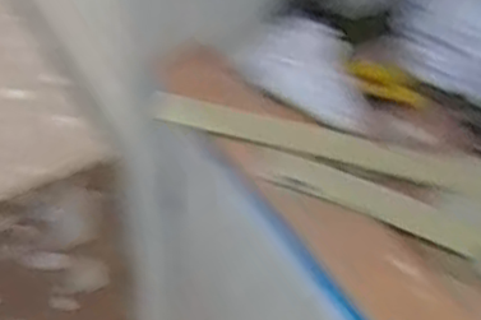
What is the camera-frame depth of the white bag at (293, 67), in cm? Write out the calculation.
Opposite edges: (233, 55), (367, 129)
Actual span across the line of sight ~ 17.9 cm
Span in the image = sqrt((367 - 233)**2 + (129 - 55)**2) = 153 px
Focal length ~ 810 px
Depth = focal length * actual span / span in the image = 810 * 17.9 / 153 = 94.8 cm
